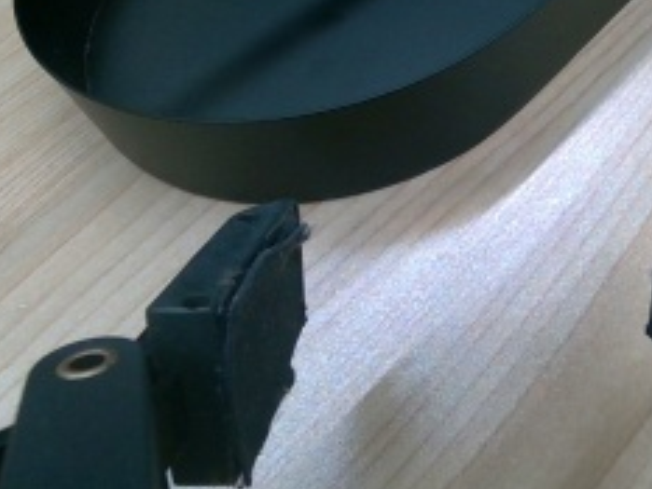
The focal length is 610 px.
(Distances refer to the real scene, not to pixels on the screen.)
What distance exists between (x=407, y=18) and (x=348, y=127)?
0.063 metres

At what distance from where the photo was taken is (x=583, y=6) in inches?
5.30

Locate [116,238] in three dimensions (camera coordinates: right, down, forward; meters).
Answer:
(-0.050, -0.002, 0.157)

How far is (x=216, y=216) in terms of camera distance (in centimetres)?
15.3

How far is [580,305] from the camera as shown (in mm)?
118

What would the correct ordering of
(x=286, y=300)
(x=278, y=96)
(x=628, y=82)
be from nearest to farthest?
(x=286, y=300) → (x=628, y=82) → (x=278, y=96)

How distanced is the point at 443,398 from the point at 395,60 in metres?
0.091

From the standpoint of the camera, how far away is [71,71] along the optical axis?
177 millimetres

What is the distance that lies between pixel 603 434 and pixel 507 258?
0.040 m

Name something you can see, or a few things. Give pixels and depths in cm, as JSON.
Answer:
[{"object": "black oval tray", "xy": [320, 160], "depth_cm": 13.3}]

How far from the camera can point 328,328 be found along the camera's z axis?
0.130 metres

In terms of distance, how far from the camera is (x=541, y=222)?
129 mm

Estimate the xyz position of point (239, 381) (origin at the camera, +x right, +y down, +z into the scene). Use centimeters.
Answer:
(-1.0, 1.6, 7.7)

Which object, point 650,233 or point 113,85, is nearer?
point 650,233

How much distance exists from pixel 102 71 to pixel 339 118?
0.316ft

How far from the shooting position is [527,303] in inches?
4.77

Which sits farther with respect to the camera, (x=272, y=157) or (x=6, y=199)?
(x=6, y=199)

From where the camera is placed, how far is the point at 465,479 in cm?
10.9
